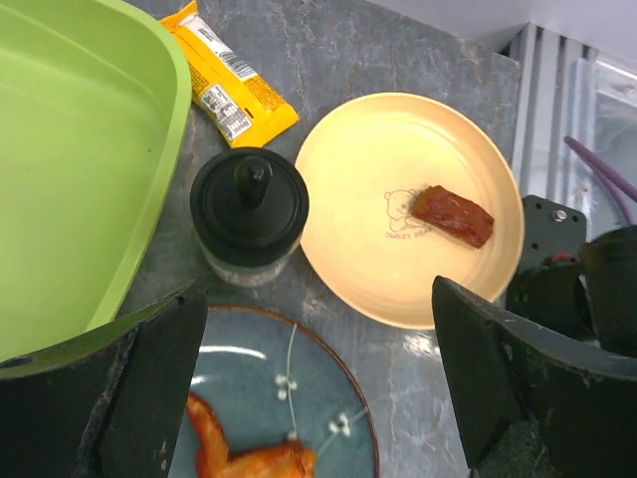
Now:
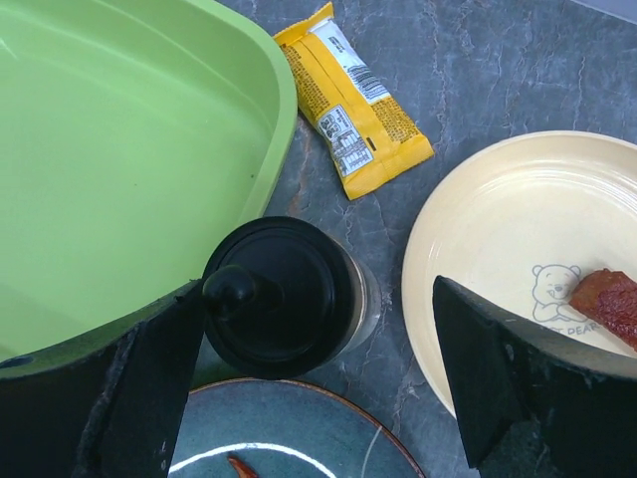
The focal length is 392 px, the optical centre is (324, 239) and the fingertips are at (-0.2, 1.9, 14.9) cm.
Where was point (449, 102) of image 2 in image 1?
[304, 79]
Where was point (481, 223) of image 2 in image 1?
[343, 166]
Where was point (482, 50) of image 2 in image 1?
[322, 40]
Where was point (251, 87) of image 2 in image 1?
[138, 69]
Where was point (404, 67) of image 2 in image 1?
[264, 54]
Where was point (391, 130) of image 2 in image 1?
[263, 101]
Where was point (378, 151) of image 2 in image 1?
[255, 118]
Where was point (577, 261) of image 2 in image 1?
[412, 185]
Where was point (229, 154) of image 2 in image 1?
[123, 133]
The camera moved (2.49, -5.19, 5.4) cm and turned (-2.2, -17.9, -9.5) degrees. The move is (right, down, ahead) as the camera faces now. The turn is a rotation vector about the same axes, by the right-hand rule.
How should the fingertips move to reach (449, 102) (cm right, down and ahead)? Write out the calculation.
In image 1: (304, 79)
Lens distortion: small
With the camera's turn undone = (304, 79) rotated by (2.2, 17.9, 9.5) degrees = (459, 63)
Shift in y = 63 - 102 = -39 px
Pixels from centre = 63 - 239 = -176 px
Depth = (focal length × move down - pixels from centre × move ahead) / shift = (392 × (-5.19) - (-176) × 5.4) / (-39) = (-2034.48 - (-950.4)) / (-39) = -1084.08 / (-39) = 27.8 cm
Right of the camera = (x - centre x) × depth / focal length = (449 - 324) × 27.8 / 392 = 8.9 cm
Down from the camera = (y - centre y) × depth / focal length = (102 - 239) × 27.8 / 392 = -9.7 cm
Offset = (right, down, depth) - fingertips = (8.9, -9.7, 27.8) - (-0.2, 1.9, 14.9) = (9.1, -11.6, 12.9) cm
Between the fingers? no
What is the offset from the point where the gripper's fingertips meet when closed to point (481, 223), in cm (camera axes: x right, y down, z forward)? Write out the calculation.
In image 1: (343, 166)
Lens distortion: small
With the camera's turn undone = (343, 166) rotated by (2.2, 17.9, 9.5) degrees = (487, 160)
Shift in y = 160 - 223 = -63 px
Pixels from centre = 160 - 239 = -79 px
Depth = (focal length × move down - pixels from centre × move ahead) / shift = (392 × (-5.19) - (-79) × 5.4) / (-63) = (-2034.48 - (-426.6)) / (-63) = -1607.88 / (-63) = 25.5 cm
Right of the camera = (x - centre x) × depth / focal length = (481 - 324) × 25.5 / 392 = 10.2 cm
Down from the camera = (y - centre y) × depth / focal length = (223 - 239) × 25.5 / 392 = -1.0 cm
Offset = (right, down, depth) - fingertips = (10.2, -1.0, 25.5) - (-0.2, 1.9, 14.9) = (10.4, -2.9, 10.6) cm
Between the fingers? no
